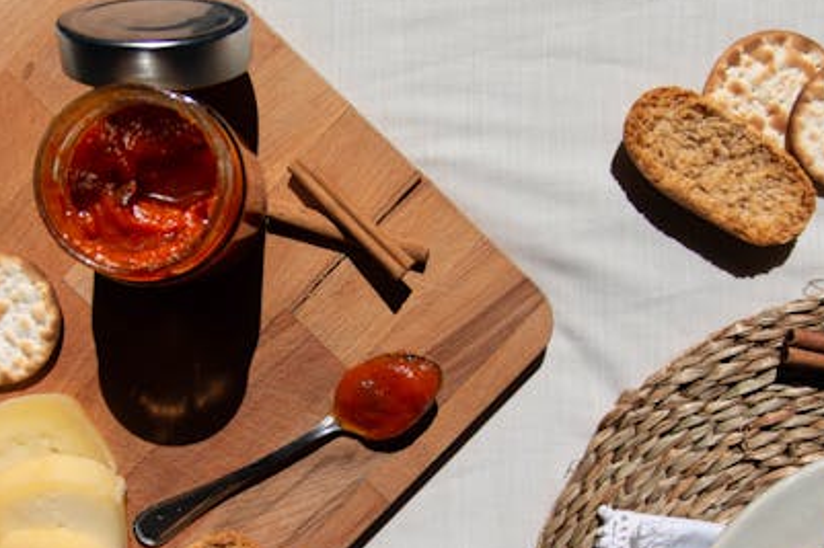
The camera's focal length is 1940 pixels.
- How wide is the bread crust at x=718, y=167 from the gripper's point of view?
- 1.7 inches.
- What is the true length of the bread crust at x=718, y=167, not its size in pixels?
- 3.4 inches.
- What's the depth of the bread crust at x=718, y=167 in this frame?
- 31.8 inches.
- What is the longest dimension of the metal spoon?
- 5.6 inches.
- What's the 3D distance the black jar lid at x=155, y=42 to the slice of cheese at x=27, y=436?
- 6.9 inches.
- At what distance from the camera does the cinnamon stick at x=335, y=232 appear?
- 31.4 inches.
- Guess how far the black jar lid is from the lens.
- 29.5 inches.
